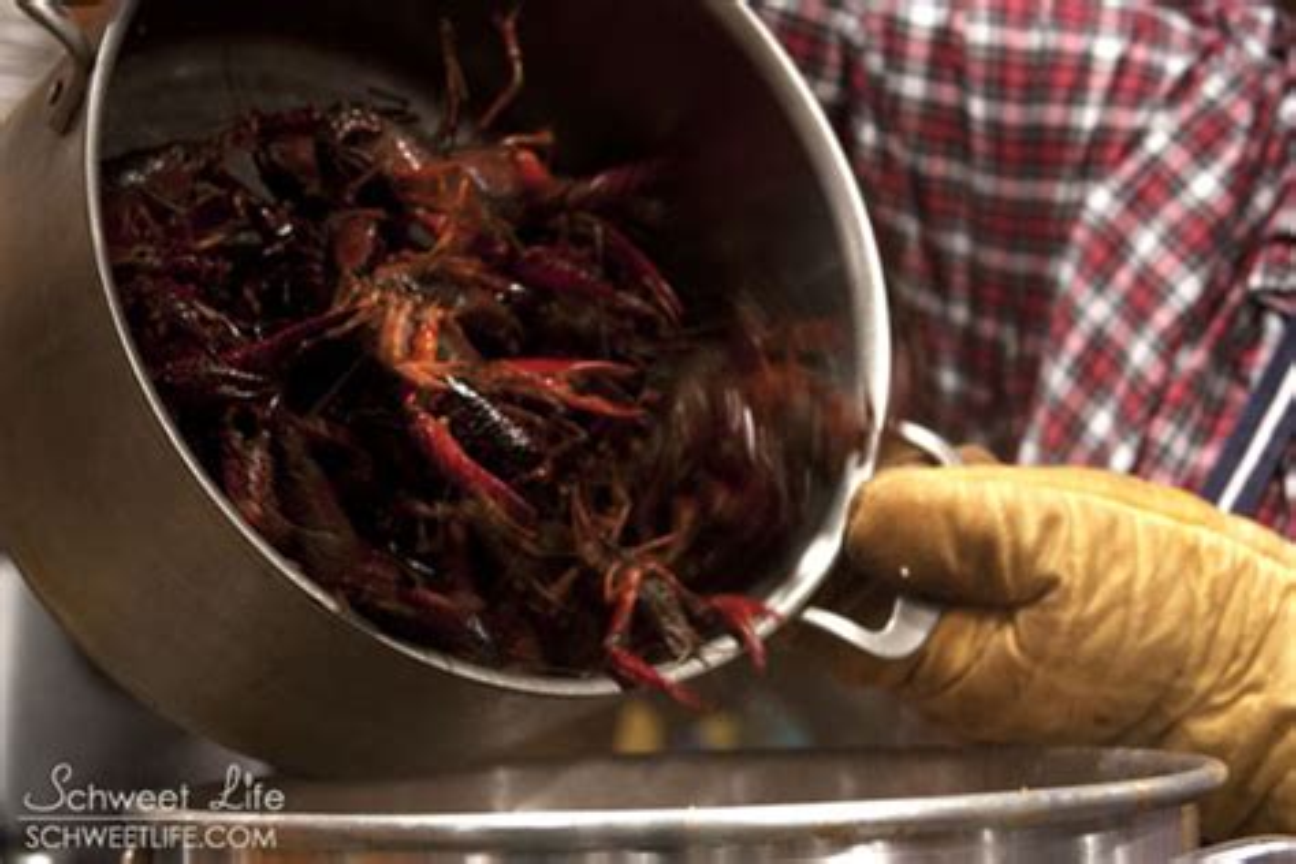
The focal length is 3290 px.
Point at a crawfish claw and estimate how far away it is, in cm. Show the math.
Pixel: (649, 676)
Edges: (608, 654), (704, 706)
Span in pixels = sqrt((704 - 608)**2 + (706 - 654)**2) = 109 px
Actual span ~ 4.4 cm
Distance = focal length * actual span / span in pixels = 3290 * 4.4 / 109 = 132.8 cm
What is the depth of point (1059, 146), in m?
1.871
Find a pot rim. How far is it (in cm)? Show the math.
Pixel: (745, 821)
Edges: (154, 821), (1220, 780)
Span in pixels = sqrt((1220 - 154)**2 + (821 - 780)**2) = 1067 px
Actual span ~ 36.7 cm
Distance = focal length * actual span / span in pixels = 3290 * 36.7 / 1067 = 113.2 cm
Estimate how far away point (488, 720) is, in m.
1.319
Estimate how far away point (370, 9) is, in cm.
147.9
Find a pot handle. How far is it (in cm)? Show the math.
Pixel: (906, 608)
Edges: (873, 654), (936, 436)
Span in pixels = sqrt((936 - 873)**2 + (654 - 436)**2) = 227 px
Actual span ~ 10.0 cm
Distance = focal length * actual span / span in pixels = 3290 * 10.0 / 227 = 144.9 cm
